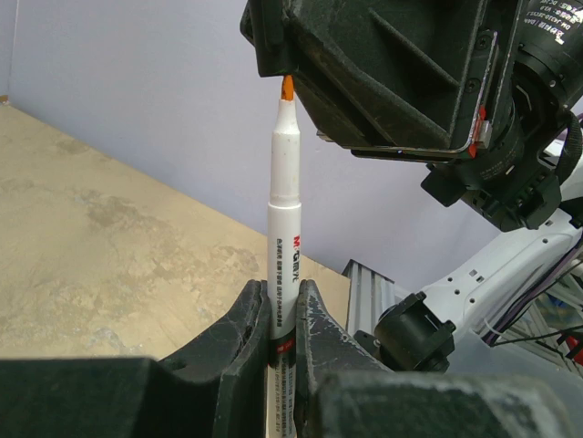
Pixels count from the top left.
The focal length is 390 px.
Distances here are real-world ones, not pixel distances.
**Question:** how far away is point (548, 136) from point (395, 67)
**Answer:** Approximately 16.5cm

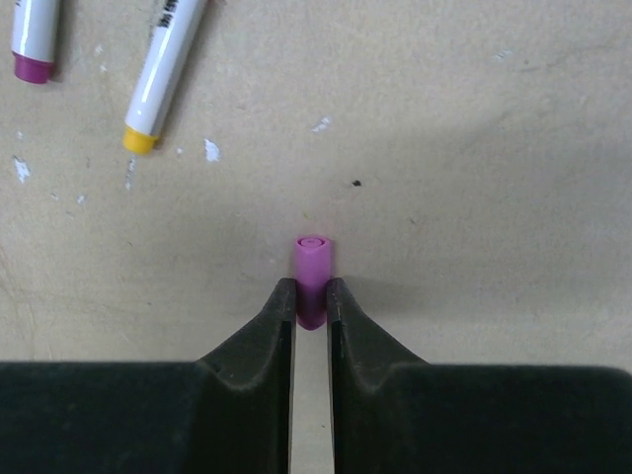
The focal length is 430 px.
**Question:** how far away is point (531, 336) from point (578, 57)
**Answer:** Approximately 9.1cm

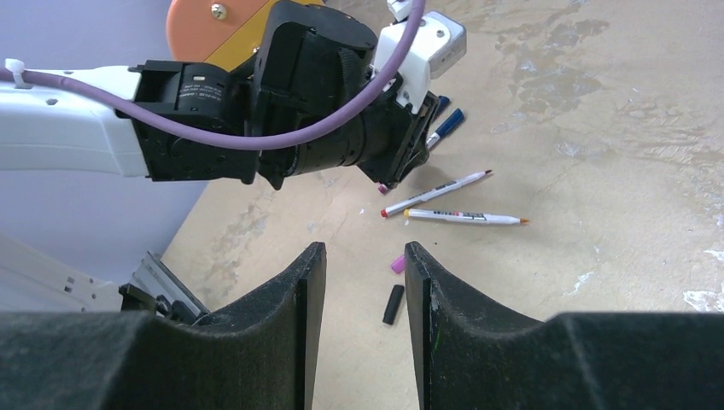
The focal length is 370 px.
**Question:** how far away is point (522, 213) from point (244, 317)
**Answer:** Approximately 33.5cm

